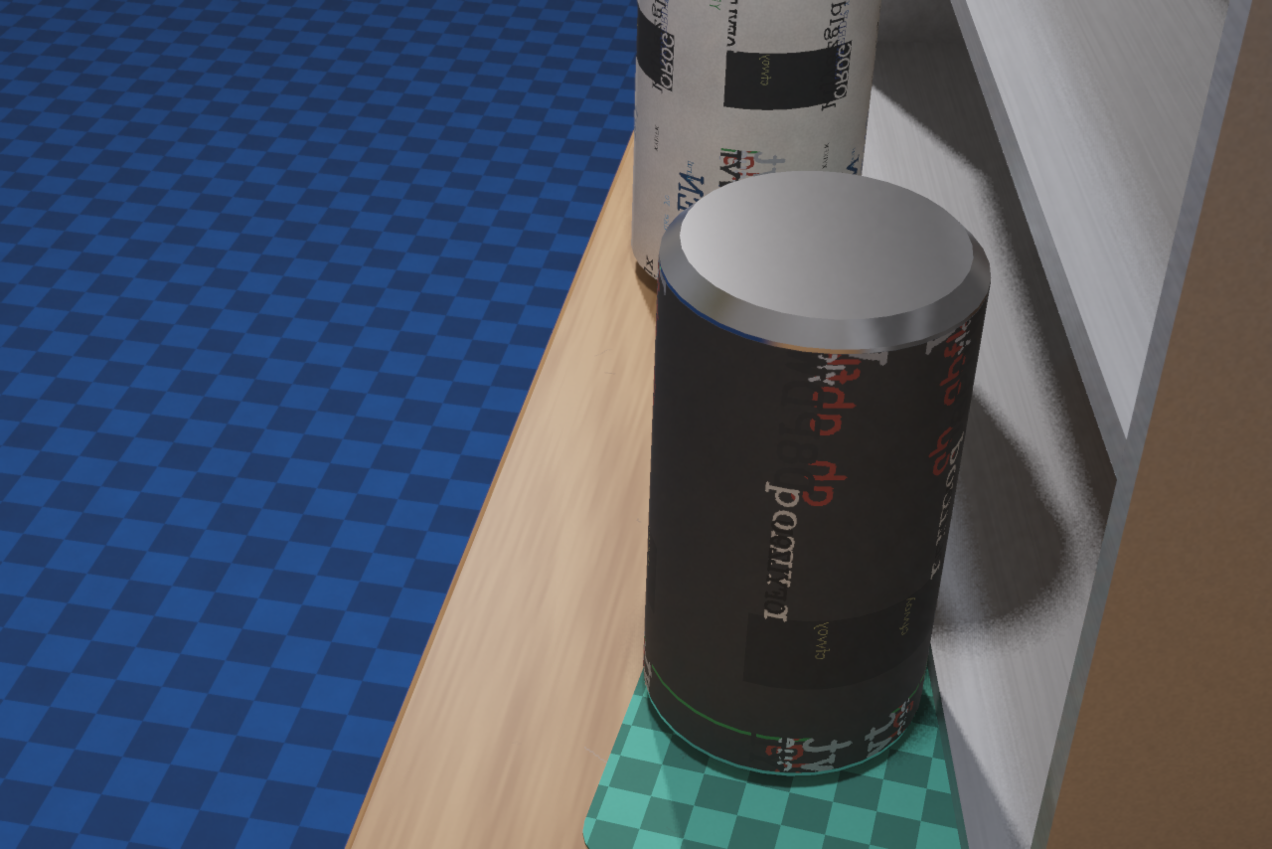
<question>The can at (804,463) — depth (centimetres)?</question>
<answer>34.3</answer>
<question>The spot at (456,217) — depth (centimetres)?</question>
<answer>226.3</answer>
<question>The spot at (343,203) — depth (centimetres)?</question>
<answer>228.5</answer>
<question>The spot at (89,687) — depth (centimetres)?</question>
<answer>157.1</answer>
<question>The spot at (1099,313) — depth (centimetres)?</question>
<answer>29.5</answer>
<question>The spot at (769,90) — depth (centimetres)?</question>
<answer>50.6</answer>
<question>Quick one: depth of the spot at (570,314) (centimetres)?</question>
<answer>55.3</answer>
<question>Please verify whether the lens is less than 20 centimetres from the spot at (1115,460). Reply YES or NO.</question>
<answer>NO</answer>
